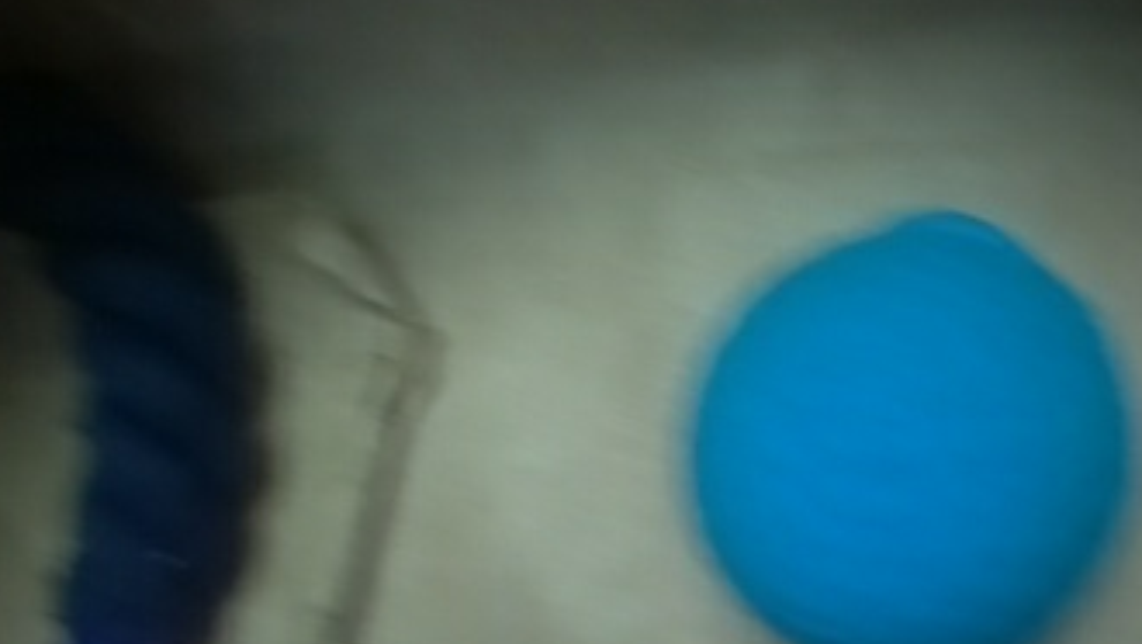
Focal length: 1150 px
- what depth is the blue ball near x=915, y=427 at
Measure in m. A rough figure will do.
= 0.09
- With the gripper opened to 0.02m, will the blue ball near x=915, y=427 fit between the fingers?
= no
